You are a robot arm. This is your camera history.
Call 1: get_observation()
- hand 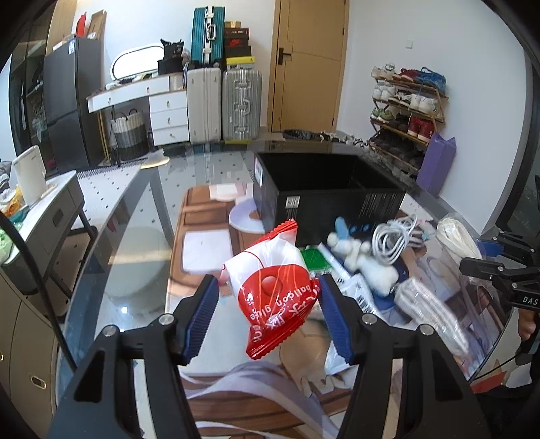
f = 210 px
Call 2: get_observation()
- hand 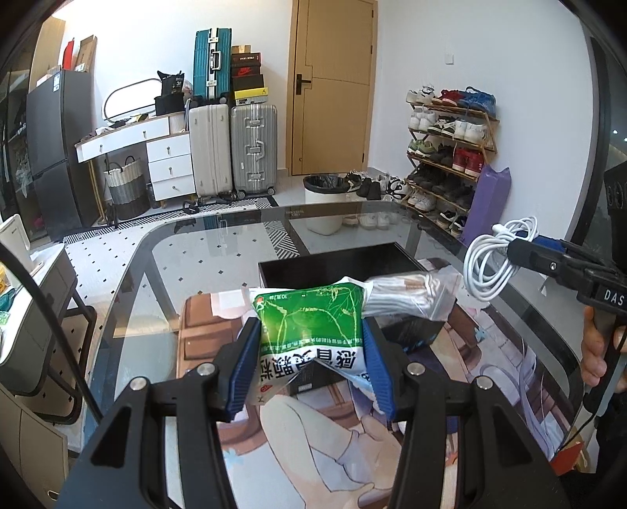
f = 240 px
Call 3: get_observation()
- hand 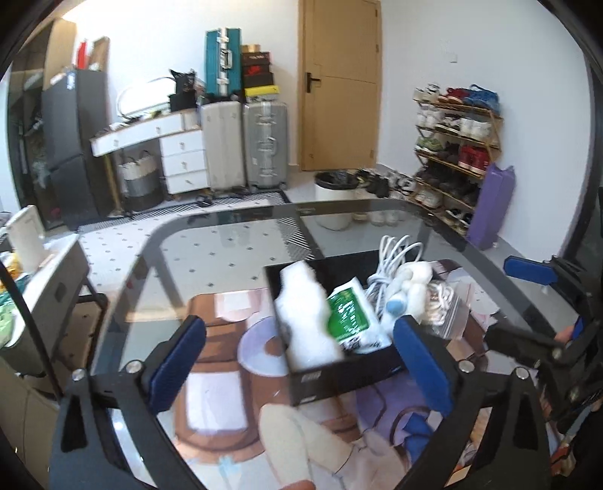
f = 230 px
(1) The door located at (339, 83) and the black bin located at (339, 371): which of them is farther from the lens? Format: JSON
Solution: {"value": "door"}
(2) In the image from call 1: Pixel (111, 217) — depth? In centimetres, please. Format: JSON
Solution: {"value_cm": 26.3}
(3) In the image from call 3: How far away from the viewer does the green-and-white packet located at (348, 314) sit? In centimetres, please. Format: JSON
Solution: {"value_cm": 18.1}
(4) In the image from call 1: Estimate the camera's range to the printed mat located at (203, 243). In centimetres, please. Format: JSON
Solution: {"value_cm": 23.2}
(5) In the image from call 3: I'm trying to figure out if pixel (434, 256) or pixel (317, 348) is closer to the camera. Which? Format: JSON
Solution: {"value": "pixel (317, 348)"}
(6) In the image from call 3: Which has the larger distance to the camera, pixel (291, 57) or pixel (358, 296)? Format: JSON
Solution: {"value": "pixel (291, 57)"}
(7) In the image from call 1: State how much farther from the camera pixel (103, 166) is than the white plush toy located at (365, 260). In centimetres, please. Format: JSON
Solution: {"value_cm": 129.3}
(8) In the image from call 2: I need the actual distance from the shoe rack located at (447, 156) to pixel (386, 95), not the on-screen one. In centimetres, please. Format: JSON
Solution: {"value_cm": 113.6}
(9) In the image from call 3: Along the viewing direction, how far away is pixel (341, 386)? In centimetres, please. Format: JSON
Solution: {"value_cm": 16.9}
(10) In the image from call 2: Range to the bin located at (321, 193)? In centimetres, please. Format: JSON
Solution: {"value_cm": 117.8}
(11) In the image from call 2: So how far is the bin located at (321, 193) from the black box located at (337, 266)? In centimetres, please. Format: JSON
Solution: {"value_cm": 95.9}
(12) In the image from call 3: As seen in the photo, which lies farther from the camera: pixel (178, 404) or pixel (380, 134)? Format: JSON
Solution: {"value": "pixel (380, 134)"}
